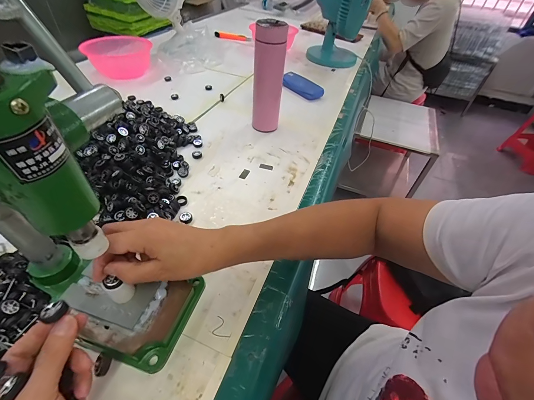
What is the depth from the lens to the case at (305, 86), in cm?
80.4
